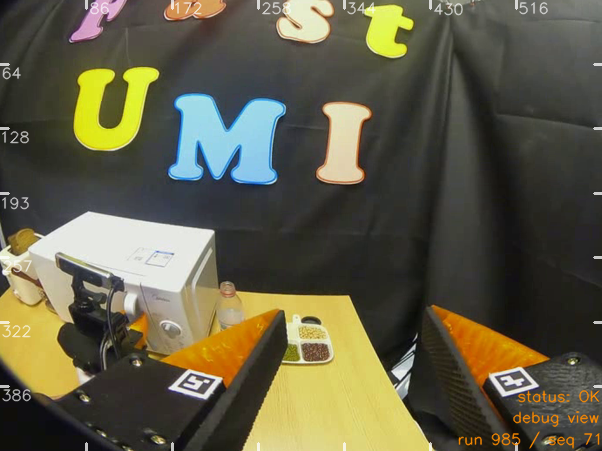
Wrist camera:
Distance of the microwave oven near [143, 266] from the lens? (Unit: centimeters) Around 48.0 cm
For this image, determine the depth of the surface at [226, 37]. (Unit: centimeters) Around 67.5 cm
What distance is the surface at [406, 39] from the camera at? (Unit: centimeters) Around 74.0 cm
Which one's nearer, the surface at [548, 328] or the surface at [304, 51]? The surface at [548, 328]
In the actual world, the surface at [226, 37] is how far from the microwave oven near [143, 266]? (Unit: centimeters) Around 78.3 cm
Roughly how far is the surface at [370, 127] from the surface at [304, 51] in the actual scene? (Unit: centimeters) Around 36.9 cm
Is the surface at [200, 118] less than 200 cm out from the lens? Yes
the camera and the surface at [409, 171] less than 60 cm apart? No
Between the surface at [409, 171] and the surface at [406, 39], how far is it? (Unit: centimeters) Around 57.3 cm
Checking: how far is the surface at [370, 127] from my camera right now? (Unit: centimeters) Around 83.8 cm
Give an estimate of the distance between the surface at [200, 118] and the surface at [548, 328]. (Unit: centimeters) Around 118.2 cm
